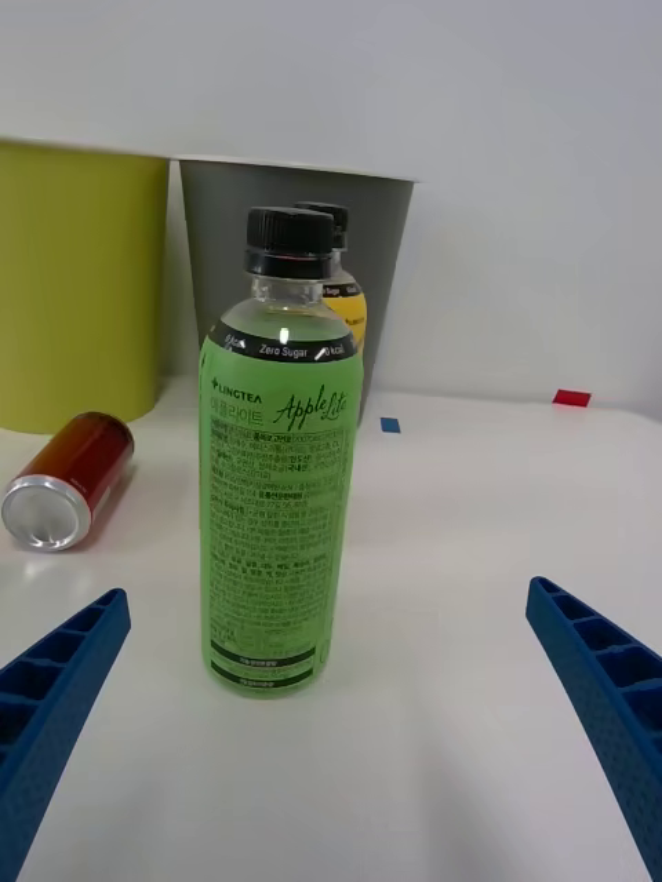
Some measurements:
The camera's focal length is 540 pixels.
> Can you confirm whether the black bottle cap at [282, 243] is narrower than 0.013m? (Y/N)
N
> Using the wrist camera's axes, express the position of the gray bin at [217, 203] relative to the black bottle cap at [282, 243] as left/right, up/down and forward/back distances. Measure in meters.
left: 0.068m, up: 0.113m, forward: 0.224m
